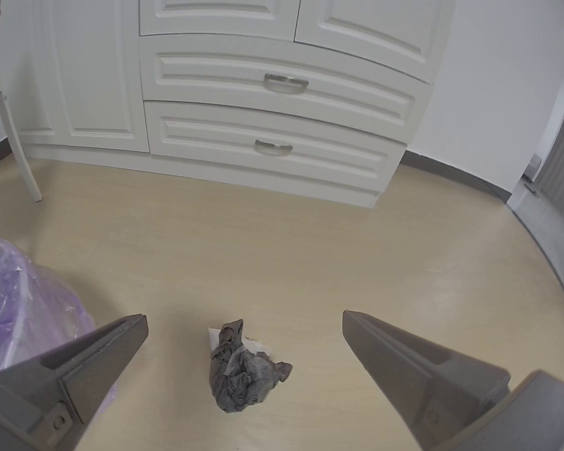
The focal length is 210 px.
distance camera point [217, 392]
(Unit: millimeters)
Around 200 millimeters
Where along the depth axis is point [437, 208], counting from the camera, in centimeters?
Around 93.0 centimeters
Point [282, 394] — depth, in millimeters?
Around 311 millimeters
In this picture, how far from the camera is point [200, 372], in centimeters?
Around 30.1 centimeters
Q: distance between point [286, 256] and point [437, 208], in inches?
Around 33.6 inches
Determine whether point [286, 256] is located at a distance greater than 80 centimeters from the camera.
No
